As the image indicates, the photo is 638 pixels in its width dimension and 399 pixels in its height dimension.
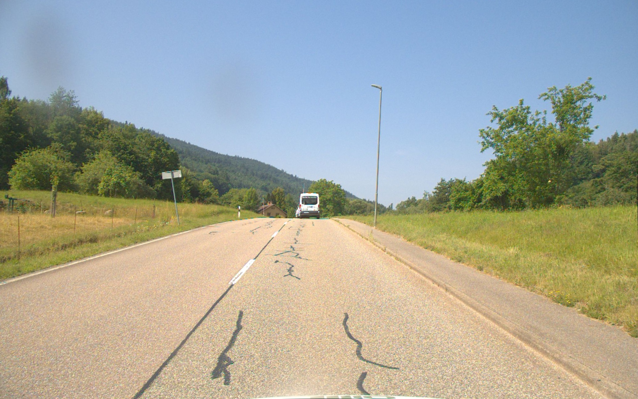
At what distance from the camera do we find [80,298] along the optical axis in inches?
314

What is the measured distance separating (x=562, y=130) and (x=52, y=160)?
171 ft

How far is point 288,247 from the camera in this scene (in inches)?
664

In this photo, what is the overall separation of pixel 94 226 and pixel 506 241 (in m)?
16.4

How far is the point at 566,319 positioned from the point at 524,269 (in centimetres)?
345

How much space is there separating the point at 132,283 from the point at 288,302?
3.22 meters

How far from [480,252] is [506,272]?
238 cm

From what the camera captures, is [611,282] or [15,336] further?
[611,282]

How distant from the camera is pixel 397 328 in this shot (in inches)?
253

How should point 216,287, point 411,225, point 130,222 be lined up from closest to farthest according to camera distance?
point 216,287, point 411,225, point 130,222

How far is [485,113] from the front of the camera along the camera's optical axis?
2775 cm

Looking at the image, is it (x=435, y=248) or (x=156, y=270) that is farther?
(x=435, y=248)

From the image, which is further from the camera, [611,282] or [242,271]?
[242,271]

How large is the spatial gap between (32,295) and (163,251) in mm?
6686

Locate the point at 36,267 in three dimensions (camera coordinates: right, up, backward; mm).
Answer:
(-5857, -1380, -10910)

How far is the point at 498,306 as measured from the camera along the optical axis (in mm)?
7526

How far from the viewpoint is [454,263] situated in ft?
42.2

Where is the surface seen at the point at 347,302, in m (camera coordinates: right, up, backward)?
(0.35, -1.51, -8.00)

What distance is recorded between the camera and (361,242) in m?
19.6

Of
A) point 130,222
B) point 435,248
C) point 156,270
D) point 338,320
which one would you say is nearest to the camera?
point 338,320

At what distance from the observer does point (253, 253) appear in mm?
14923

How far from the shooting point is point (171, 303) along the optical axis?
7.79 meters

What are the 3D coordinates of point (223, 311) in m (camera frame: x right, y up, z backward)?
(-1.36, -1.48, -7.26)
